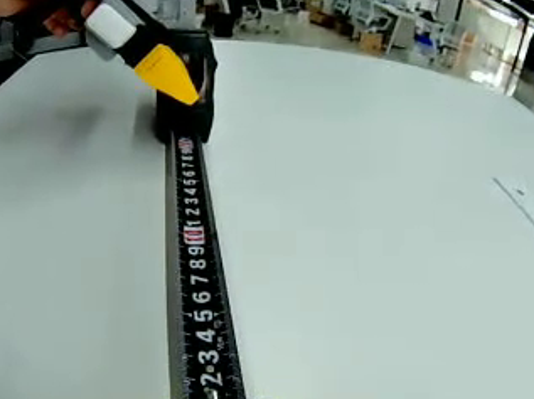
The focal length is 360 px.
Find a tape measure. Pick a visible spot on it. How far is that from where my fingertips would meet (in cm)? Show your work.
Where the fingertips would meet: pixel (230, 392), depth ≈ 12.5 cm
Tape measure: pixel (209, 371), depth ≈ 12.3 cm
Ahead = object depth − fingertip depth = 12.3 − 12.5 = -0.2 cm
Right of the fingertips ≈ -0.8 cm
Down from the fingertips ≈ -1.0 cm
Distance = √(ahead² + right² + down²) = √((-0.2)² + (-0.8)² + (-1.0)²) = 1.3 cm
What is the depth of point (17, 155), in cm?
26.2
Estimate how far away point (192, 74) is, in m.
0.26
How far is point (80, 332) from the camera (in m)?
0.15
